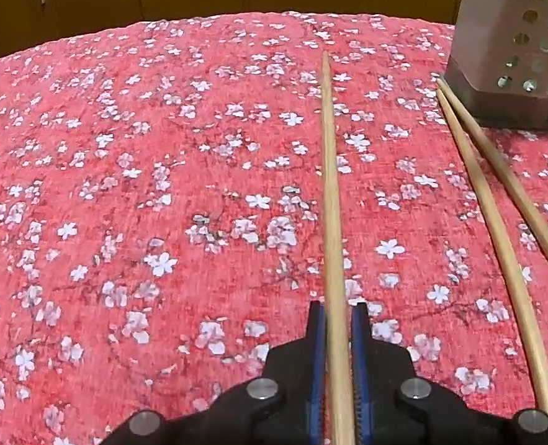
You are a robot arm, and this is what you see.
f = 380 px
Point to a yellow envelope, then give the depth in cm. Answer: not in the image
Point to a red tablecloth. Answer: (x=90, y=190)
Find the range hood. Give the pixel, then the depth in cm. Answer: not in view
